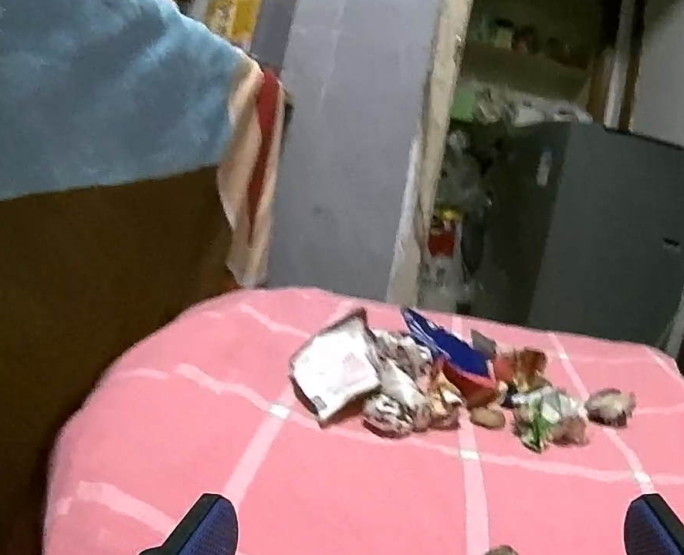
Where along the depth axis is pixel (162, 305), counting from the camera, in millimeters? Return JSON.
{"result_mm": 386}

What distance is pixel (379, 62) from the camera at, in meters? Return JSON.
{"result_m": 0.720}

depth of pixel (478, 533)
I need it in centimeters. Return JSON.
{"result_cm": 17.3}

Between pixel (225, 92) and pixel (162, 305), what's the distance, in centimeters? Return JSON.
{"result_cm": 20.3}

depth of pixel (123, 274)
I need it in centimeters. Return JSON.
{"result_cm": 30.1}

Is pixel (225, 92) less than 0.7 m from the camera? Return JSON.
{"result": true}

